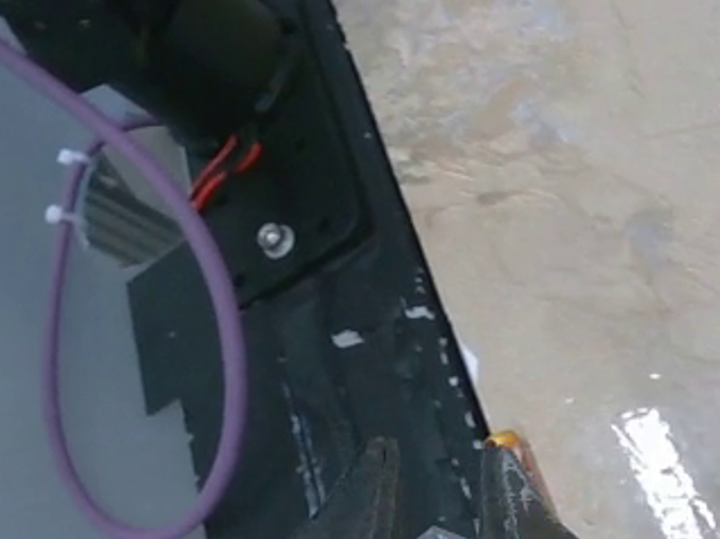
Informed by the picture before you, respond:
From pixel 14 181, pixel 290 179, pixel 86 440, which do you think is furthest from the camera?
pixel 14 181

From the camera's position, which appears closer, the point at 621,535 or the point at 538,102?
the point at 621,535

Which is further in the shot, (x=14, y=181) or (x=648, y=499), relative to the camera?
(x=14, y=181)

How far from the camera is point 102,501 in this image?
35.3 centimetres

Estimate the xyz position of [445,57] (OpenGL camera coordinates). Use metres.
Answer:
(0.033, 0.079, -0.339)

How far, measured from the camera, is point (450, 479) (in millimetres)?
268

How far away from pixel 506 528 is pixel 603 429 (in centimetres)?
15.9

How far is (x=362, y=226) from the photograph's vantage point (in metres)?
0.32

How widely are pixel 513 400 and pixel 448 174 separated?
90 mm

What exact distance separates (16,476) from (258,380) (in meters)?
0.14

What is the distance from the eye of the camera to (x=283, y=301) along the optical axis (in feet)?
1.10

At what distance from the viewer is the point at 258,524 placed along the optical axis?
30.0 cm

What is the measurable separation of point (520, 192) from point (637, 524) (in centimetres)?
11.7

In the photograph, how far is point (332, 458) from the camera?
11.55 inches

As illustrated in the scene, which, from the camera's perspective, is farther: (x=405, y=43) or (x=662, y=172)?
(x=405, y=43)

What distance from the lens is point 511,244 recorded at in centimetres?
29.1

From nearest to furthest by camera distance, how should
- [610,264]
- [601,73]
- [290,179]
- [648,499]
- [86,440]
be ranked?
[648,499], [610,264], [601,73], [290,179], [86,440]

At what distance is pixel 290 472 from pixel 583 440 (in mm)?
103

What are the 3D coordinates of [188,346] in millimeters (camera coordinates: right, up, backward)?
(-66, -30, -351)

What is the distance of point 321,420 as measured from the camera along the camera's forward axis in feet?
1.00

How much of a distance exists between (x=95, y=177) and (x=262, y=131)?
10.9 cm

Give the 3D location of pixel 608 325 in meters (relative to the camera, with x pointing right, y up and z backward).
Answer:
(0.074, -0.017, -0.260)

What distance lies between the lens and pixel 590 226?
27.6 centimetres
